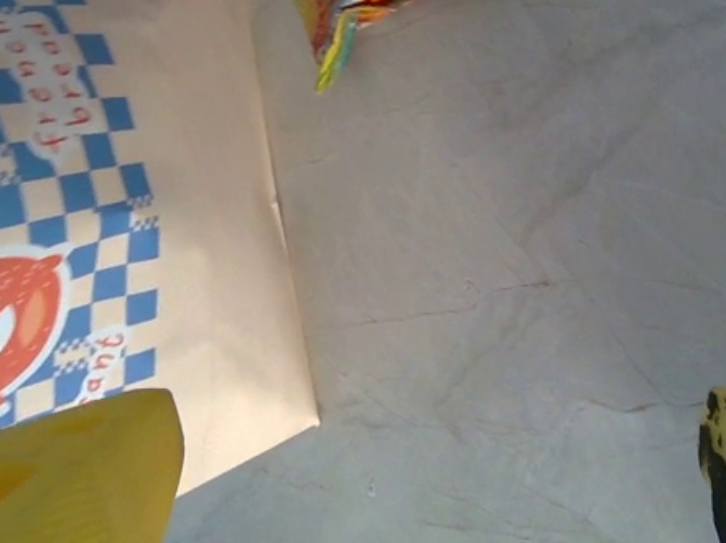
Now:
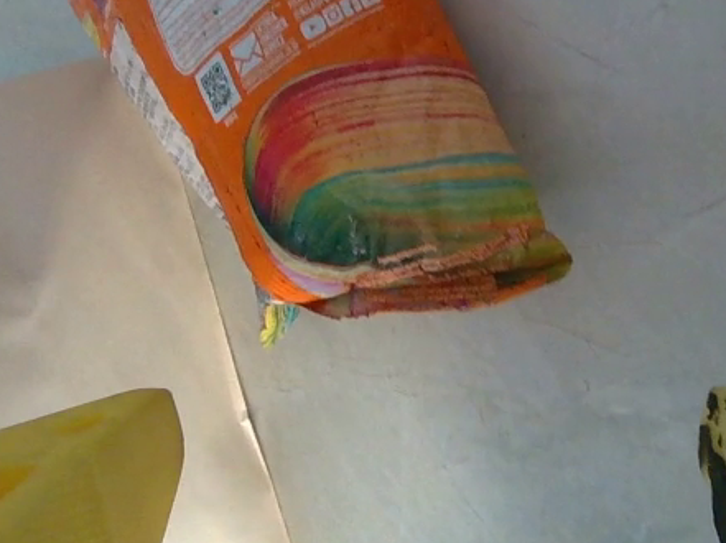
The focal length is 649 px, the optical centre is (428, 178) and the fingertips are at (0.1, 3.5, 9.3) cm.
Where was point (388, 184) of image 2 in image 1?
out of view
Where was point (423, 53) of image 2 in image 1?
out of view
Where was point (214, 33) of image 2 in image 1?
out of view
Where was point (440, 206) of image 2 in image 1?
out of view
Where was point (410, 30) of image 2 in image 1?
out of view
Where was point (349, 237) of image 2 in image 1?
out of view
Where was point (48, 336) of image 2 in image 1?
[164, 42]
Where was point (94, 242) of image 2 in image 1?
[193, 1]
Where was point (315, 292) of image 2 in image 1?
out of view
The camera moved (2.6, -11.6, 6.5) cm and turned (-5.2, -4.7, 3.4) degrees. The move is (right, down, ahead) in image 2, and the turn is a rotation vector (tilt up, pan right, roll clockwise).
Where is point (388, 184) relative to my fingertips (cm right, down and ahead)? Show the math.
Same point in image 1: out of view, so can't triangulate
Estimated depth ~ 11.9 cm
Right of the camera = (x - centre x) * depth / focal length = (388 - 428) * 11.9 / 649 = -0.7 cm
Down from the camera = (y - centre y) * depth / focal length = (184 - 178) * 11.9 / 649 = 0.1 cm
From the fingertips = (right, down, depth) - fingertips = (-0.7, 0.1, 11.9) - (0.1, 3.5, 9.3) = (-0.8, -3.4, 2.6) cm
Between the fingers? no
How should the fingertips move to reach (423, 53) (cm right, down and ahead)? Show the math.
Same point in image 1: out of view, so can't triangulate
Estimated depth ~ 12.0 cm
Right of the camera = (x - centre x) * depth / focal length = (423 - 428) * 12.0 / 649 = -0.1 cm
Down from the camera = (y - centre y) * depth / focal length = (53 - 178) * 12.0 / 649 = -2.3 cm
From the fingertips = (right, down, depth) - fingertips = (-0.1, -2.3, 12.0) - (0.1, 3.5, 9.3) = (-0.2, -5.8, 2.7) cm
Between the fingers? no
